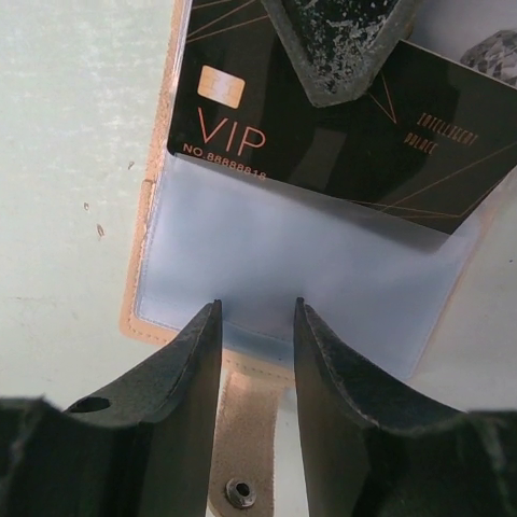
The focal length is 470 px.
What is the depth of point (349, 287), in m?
0.15
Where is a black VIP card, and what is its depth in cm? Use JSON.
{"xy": [407, 151], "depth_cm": 11.6}
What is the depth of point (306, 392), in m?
0.11
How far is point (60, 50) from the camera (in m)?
0.13
